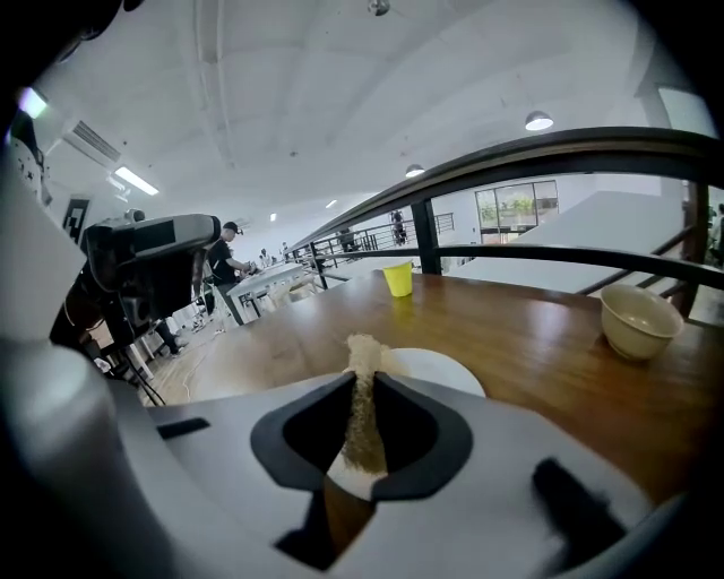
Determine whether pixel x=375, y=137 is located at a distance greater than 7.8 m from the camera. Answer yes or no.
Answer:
No.
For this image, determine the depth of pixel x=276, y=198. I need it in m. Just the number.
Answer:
3.55
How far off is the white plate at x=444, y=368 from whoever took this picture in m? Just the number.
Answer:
0.16
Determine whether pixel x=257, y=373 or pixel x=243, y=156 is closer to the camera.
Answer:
pixel x=257, y=373
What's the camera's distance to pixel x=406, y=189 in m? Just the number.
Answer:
0.48
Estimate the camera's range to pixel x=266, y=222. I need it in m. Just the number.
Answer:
3.80
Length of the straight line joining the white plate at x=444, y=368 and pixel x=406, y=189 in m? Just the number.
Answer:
0.52
